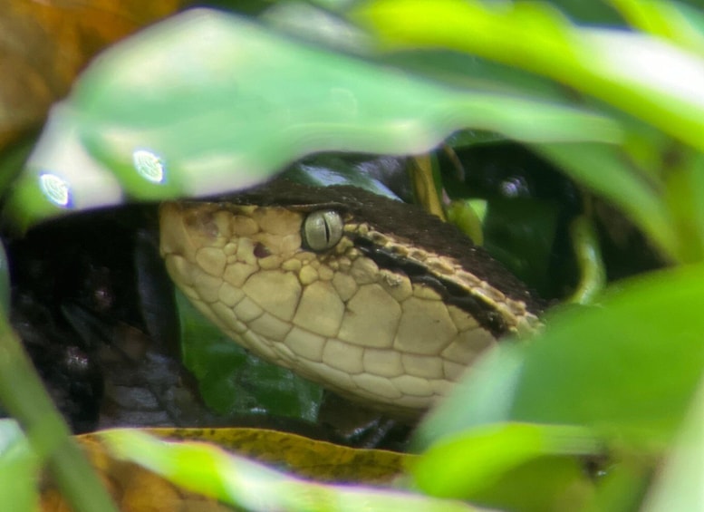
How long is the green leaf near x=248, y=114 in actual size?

~5.8 cm

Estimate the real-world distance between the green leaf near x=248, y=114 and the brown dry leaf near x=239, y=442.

~6.7 cm

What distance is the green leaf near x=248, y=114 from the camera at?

~12.5 cm

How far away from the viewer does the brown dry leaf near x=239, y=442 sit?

~17.8 cm

